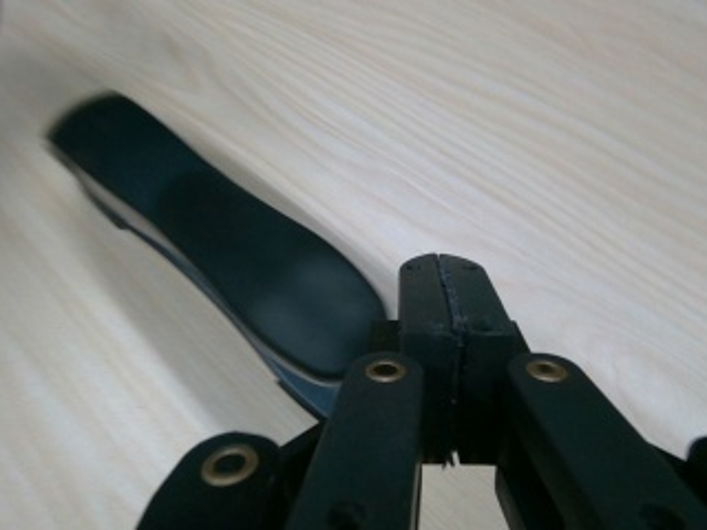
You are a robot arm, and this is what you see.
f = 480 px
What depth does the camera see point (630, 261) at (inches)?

Its depth is about 8.9 inches.

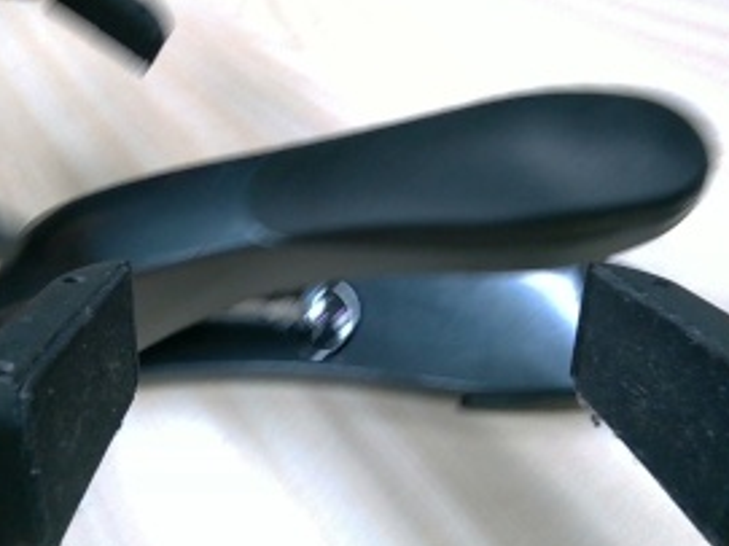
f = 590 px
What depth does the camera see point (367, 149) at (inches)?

Its depth is about 5.1 inches.

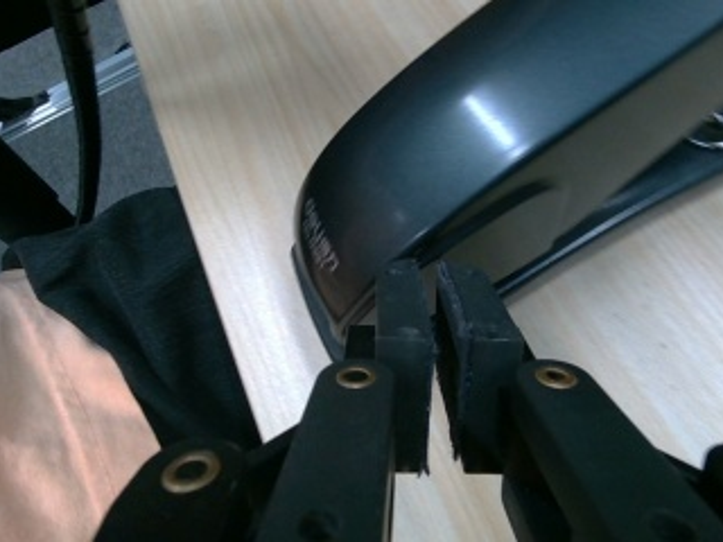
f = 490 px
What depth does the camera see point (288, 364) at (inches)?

Its depth is about 6.4 inches.

